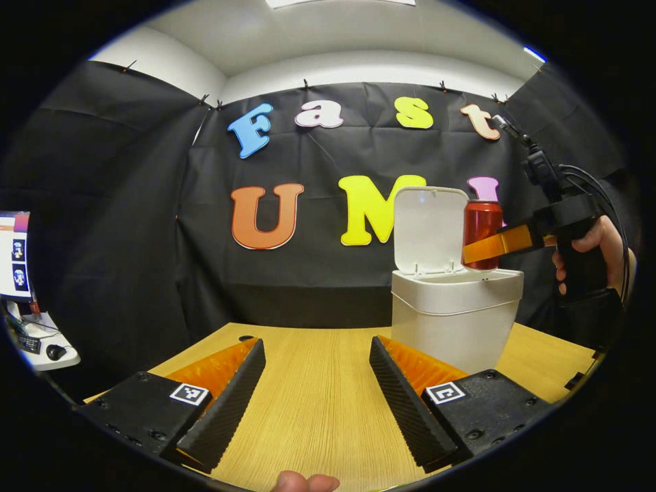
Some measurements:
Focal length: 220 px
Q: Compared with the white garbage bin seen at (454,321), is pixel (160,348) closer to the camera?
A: no
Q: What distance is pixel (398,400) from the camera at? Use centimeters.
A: ~7.9 centimeters
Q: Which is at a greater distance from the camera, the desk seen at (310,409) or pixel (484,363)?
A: the desk seen at (310,409)
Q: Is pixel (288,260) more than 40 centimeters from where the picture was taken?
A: yes
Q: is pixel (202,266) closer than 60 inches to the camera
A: yes
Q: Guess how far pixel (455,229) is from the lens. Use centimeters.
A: ~40.8 centimeters
